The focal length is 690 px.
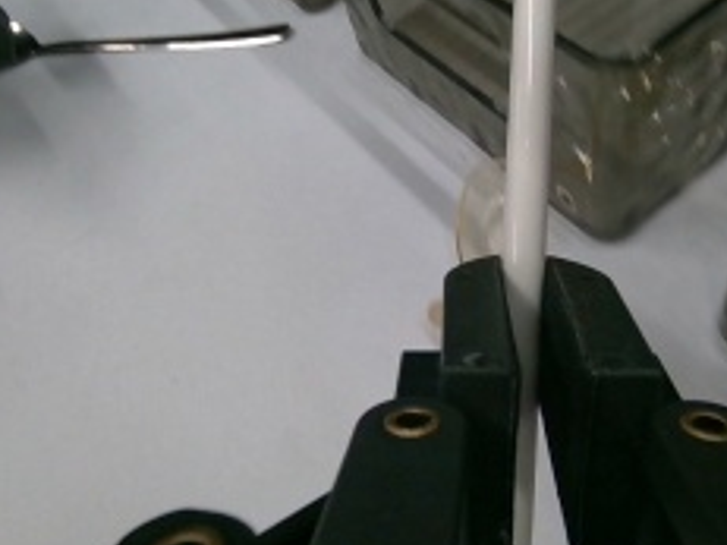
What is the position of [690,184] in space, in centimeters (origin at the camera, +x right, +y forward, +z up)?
(11.0, 21.7, 3.0)

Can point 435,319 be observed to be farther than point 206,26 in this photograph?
No

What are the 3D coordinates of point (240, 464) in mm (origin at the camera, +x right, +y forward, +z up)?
(-35, 209, -57)

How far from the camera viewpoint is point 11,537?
21.8 centimetres

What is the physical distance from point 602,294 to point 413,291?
0.14 meters

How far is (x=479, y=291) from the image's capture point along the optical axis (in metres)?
0.09

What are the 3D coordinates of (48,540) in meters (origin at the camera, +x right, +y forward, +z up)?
(-0.091, 0.214, -0.078)

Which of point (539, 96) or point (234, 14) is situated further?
point (234, 14)

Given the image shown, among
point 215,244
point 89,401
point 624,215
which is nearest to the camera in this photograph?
point 624,215

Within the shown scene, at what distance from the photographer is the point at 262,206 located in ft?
0.86

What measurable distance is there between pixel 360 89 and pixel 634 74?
0.15 m

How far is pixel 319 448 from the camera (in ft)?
0.67

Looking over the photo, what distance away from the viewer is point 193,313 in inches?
9.64

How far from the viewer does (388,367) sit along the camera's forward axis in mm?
211

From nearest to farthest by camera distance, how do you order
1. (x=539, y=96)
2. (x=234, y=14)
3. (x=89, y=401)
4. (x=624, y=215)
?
(x=539, y=96)
(x=624, y=215)
(x=89, y=401)
(x=234, y=14)

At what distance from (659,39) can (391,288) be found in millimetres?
113

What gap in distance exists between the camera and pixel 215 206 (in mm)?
269

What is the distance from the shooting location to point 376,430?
0.219ft

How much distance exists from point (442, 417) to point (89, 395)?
19.8 cm

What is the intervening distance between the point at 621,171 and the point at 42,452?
0.20m

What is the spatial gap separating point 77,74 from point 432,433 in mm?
328

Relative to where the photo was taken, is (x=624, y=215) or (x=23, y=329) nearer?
(x=624, y=215)

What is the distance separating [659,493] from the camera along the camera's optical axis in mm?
61
